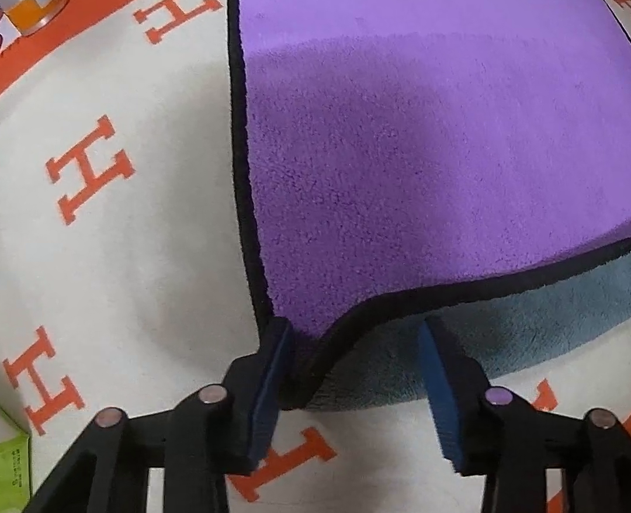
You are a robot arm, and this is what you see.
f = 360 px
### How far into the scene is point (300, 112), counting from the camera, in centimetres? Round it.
Approximately 15 centimetres

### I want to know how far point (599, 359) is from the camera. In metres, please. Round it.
Approximately 0.13 metres

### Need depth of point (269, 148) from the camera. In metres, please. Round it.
Approximately 0.14 metres

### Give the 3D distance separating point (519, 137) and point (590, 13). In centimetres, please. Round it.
Approximately 16 centimetres

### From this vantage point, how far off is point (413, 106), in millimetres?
Approximately 146 millimetres

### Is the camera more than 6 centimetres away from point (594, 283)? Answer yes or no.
Yes

